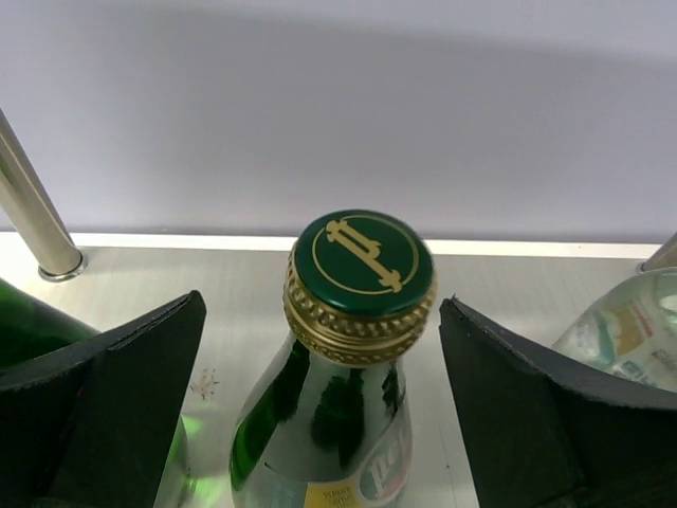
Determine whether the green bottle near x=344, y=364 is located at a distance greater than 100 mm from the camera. No.
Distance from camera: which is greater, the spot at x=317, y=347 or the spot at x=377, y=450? spot at x=377, y=450
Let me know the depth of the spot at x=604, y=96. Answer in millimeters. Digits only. 324
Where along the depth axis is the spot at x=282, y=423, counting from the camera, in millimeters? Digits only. 109
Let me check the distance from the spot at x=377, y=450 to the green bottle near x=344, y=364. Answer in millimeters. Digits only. 37
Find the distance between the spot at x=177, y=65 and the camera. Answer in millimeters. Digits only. 283
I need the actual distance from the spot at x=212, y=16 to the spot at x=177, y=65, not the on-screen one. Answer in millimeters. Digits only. 44
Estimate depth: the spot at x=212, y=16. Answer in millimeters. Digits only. 260
